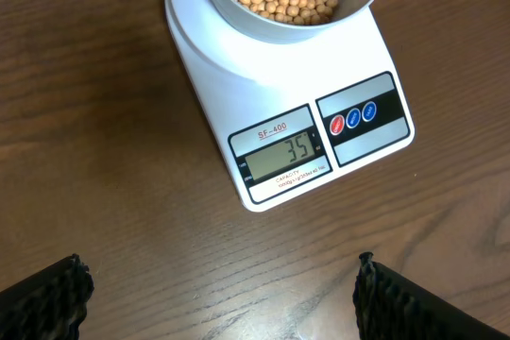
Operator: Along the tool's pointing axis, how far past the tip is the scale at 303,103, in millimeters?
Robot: Roughly 157 mm ahead of the tips.
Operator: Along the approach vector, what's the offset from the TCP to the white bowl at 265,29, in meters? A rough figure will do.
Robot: Approximately 0.12 m.
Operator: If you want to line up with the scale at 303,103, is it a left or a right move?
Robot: Confirmed: right.
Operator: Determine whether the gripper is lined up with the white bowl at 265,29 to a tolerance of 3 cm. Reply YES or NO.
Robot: NO
